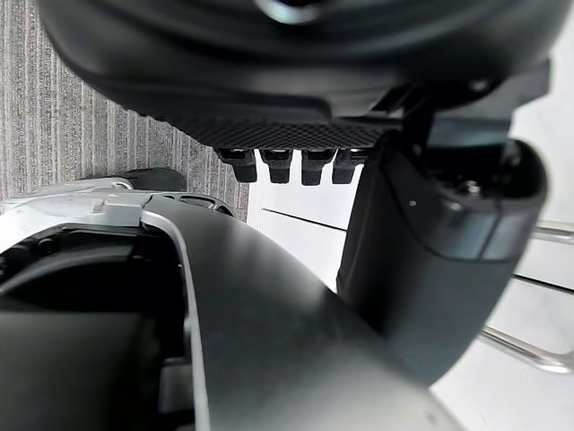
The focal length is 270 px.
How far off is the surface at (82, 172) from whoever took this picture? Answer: around 49.7 centimeters
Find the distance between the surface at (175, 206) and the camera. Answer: around 9.1 centimeters
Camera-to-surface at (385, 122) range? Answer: around 6.6 centimeters
